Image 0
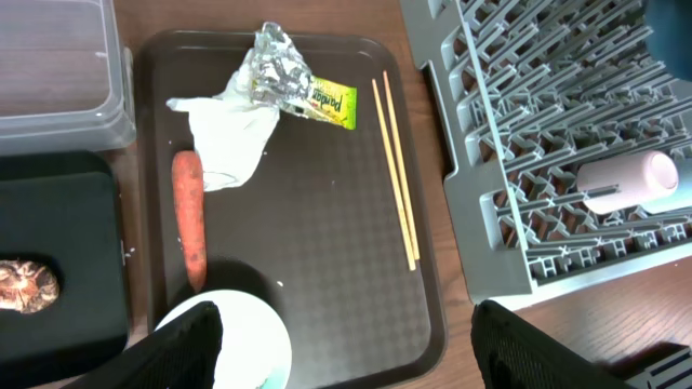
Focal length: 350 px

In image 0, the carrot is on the left.
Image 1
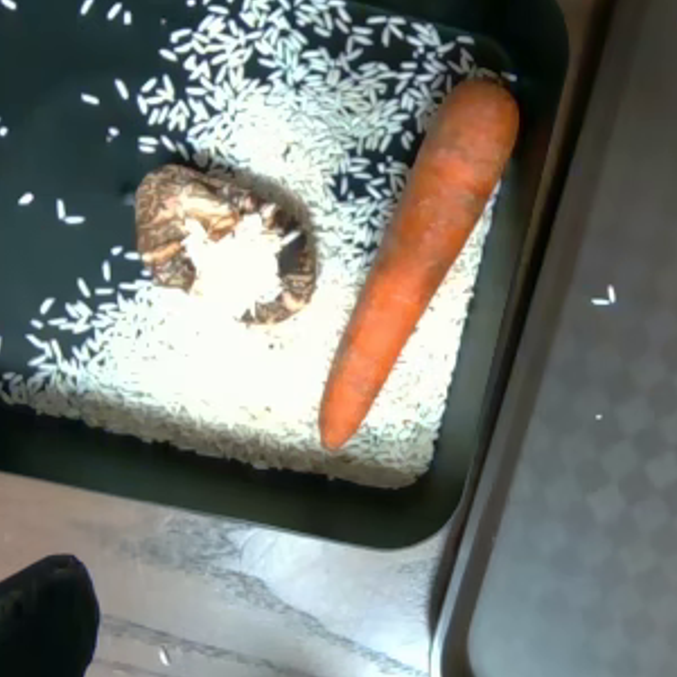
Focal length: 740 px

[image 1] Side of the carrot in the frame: right.
